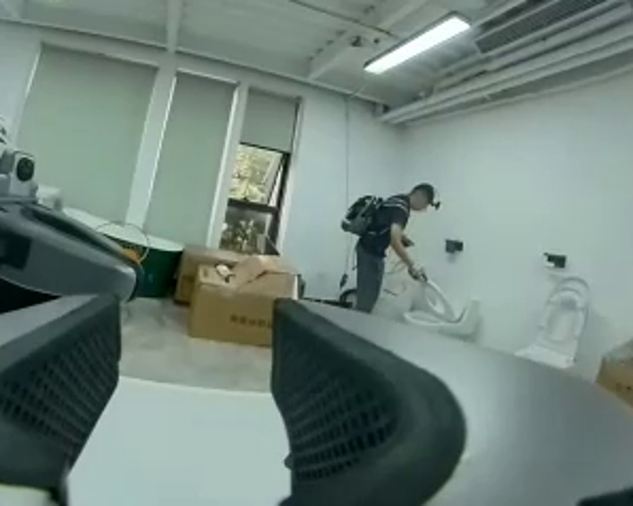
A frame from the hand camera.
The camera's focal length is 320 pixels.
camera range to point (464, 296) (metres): 3.334
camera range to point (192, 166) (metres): 3.570
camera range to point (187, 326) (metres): 2.700
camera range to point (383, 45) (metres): 2.886
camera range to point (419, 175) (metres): 4.296
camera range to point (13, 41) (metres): 2.055
